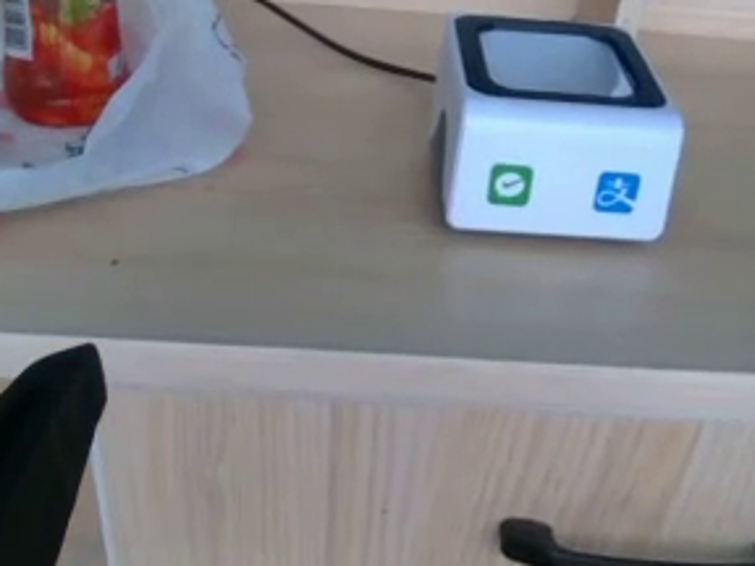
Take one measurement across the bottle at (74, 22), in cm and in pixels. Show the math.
True size ≈ 5.3 cm
Edges: (7, 24), (117, 21)
Size in the image = √((117 - 7)² + (24 - 21)²) = 110 px
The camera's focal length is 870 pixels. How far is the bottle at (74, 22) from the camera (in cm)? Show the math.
Depth = focal length × true size / size in the image = 870 × 5.3 / 110 = 41.9 cm
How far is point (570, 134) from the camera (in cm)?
35.9
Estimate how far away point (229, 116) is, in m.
0.42
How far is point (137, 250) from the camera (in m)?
0.35
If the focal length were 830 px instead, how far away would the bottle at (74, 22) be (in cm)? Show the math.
Depth = focal length × true size / size in the image = 830 × 5.3 / 110 = 40.0 cm
